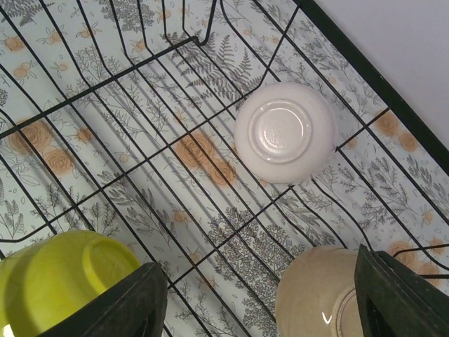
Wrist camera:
**How much jaw opening does the white bowl at x=285, y=126 require?**
9.8 cm

**What depth would a depth sensor at the camera report for the yellow-green bowl at x=60, y=272?**
18.5 cm

**Q: distance between the yellow-green bowl at x=60, y=272 and the white bowl at x=285, y=126?**
20.6 cm

